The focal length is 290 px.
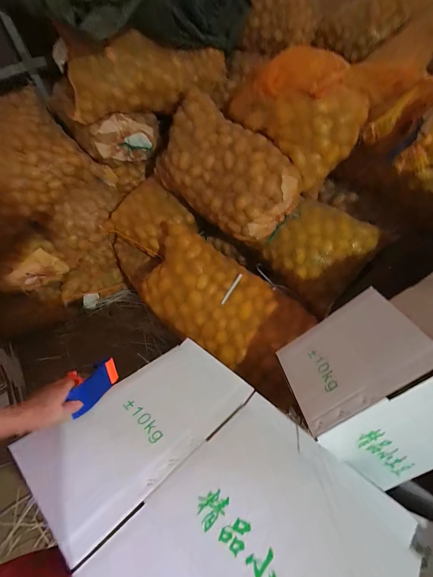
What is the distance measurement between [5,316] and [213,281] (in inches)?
43.46

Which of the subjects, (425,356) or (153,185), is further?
(153,185)

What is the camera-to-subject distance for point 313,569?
447 millimetres

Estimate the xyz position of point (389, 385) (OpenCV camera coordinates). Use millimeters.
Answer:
(322, 180, 534)

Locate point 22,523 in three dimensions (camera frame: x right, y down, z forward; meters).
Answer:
(-0.720, 0.873, 1.063)

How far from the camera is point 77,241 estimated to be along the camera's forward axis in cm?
132.4

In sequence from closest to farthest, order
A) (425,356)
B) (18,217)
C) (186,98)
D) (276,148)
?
1. (425,356)
2. (276,148)
3. (186,98)
4. (18,217)

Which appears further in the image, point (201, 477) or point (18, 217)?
point (18, 217)

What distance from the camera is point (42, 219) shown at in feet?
4.054

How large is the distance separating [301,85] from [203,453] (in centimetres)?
99.4

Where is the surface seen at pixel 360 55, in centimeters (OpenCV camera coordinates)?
(66.5, -107.9, 132.7)

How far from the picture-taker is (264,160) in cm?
86.4

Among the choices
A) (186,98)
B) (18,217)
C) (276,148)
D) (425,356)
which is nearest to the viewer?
(425,356)

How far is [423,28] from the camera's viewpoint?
1.098 meters

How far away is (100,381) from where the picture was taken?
0.633m

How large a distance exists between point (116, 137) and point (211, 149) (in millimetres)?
496

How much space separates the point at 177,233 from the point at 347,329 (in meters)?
0.654

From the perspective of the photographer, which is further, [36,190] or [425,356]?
[36,190]

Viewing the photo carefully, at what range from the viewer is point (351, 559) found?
466 millimetres

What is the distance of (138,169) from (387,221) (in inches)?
41.60

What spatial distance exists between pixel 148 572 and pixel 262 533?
185 millimetres

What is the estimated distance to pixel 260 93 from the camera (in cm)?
99.6

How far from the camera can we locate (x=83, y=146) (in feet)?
4.096
